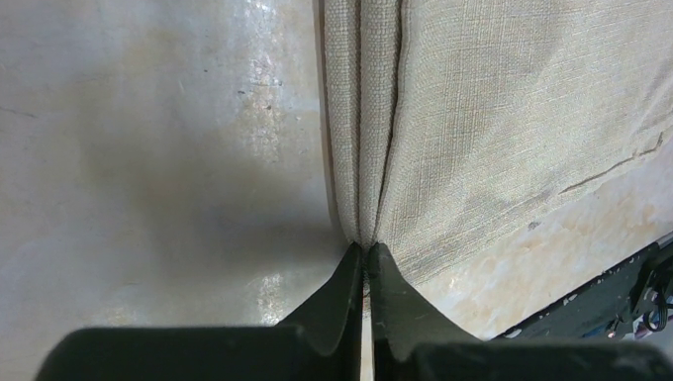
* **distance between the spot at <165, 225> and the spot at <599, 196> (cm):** 24.6
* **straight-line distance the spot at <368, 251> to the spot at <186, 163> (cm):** 6.2
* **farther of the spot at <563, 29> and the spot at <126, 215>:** spot at <563, 29>
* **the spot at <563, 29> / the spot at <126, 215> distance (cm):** 16.2
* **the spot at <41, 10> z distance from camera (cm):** 8.1
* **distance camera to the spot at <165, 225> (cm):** 11.1
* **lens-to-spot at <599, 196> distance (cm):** 24.9
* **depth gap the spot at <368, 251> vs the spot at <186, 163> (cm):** 3.1
